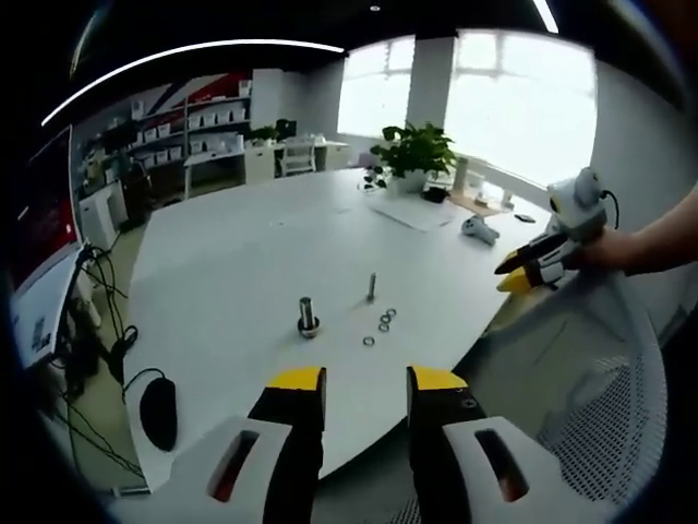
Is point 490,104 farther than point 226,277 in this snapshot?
Yes

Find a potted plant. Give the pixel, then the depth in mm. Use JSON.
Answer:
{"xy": [416, 152], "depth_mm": 957}

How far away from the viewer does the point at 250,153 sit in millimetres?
2500

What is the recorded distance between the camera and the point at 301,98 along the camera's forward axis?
4.581 m

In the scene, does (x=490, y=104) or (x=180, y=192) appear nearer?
(x=490, y=104)

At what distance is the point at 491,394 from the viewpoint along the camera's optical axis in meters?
0.266

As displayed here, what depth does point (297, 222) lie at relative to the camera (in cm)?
69.7

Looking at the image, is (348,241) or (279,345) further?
(348,241)

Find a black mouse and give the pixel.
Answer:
[158, 413]

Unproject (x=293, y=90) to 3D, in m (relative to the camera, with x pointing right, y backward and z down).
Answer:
(-1.700, -4.362, -4.362)

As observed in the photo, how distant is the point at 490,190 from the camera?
1.521m

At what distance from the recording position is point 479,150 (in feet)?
7.174

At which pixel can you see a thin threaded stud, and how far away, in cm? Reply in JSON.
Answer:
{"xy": [372, 287], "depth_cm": 41.8}

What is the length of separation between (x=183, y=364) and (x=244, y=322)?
0.138 meters

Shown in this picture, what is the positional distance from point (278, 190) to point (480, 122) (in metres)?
2.421

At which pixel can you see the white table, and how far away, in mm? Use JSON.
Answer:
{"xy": [251, 251], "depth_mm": 537}

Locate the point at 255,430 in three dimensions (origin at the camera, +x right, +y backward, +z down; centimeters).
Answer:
(-3.4, -5.4, 5.3)

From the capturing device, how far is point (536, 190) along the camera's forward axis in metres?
1.824

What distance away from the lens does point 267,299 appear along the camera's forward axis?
41.0 centimetres

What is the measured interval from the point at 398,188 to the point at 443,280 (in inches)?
26.62

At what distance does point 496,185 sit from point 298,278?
252.6 centimetres
